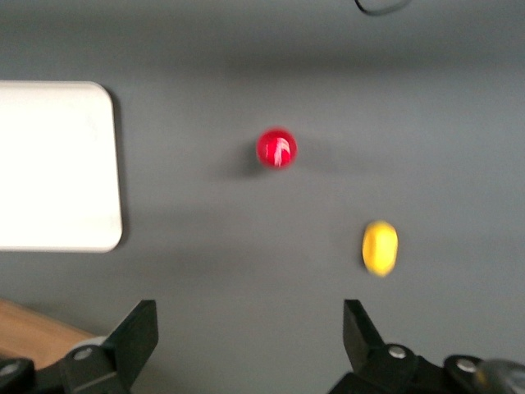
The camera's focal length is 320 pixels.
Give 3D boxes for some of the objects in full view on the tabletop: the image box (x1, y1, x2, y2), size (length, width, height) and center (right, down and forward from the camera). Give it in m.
1. yellow oval object: [363, 221, 398, 277]; [0.082, 0.047, 0.039]; [0.183, 0.081, 0.500] m

